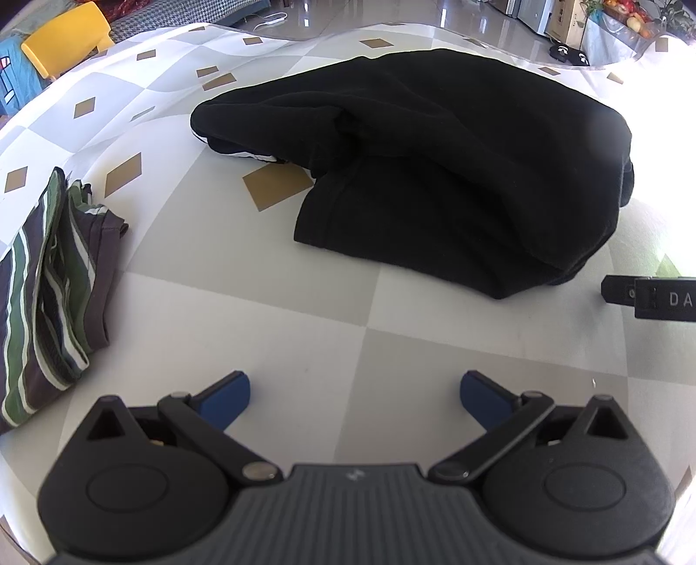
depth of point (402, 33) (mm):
436
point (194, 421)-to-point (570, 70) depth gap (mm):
386
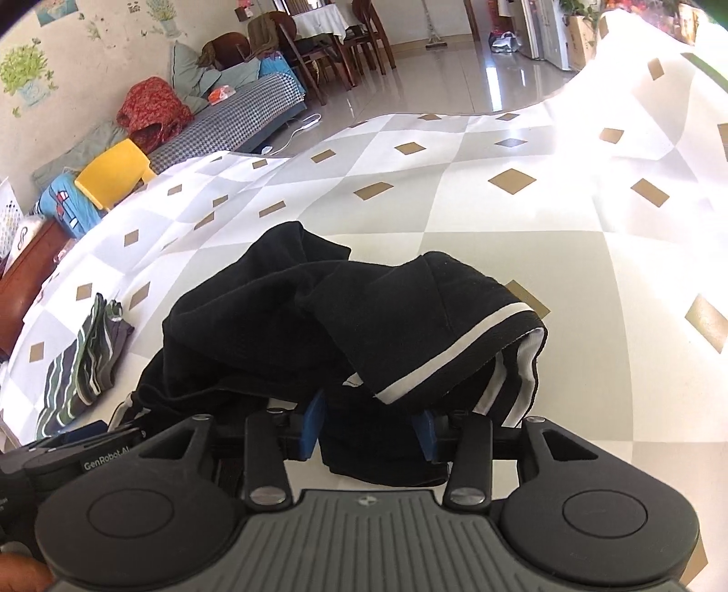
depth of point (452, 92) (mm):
1707
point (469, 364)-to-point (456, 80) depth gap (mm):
1779
